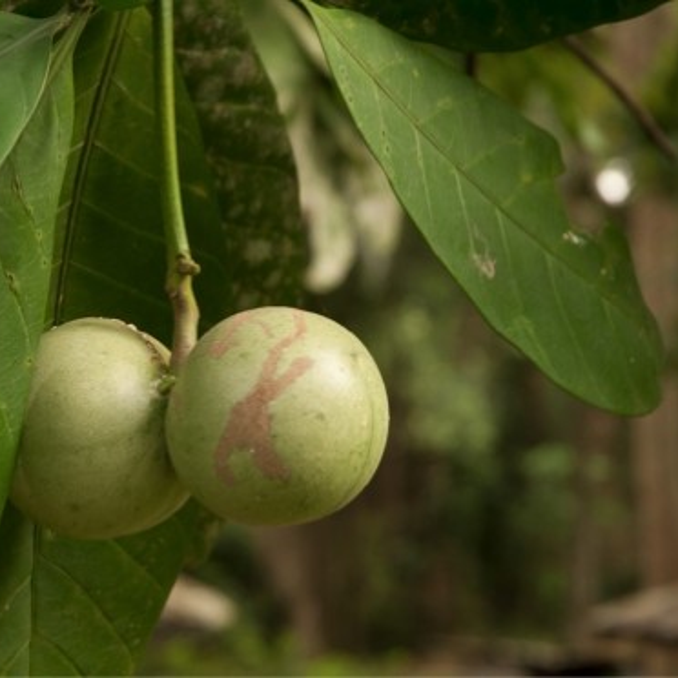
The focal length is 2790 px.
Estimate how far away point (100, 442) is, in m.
0.674
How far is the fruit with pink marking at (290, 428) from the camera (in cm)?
65.7
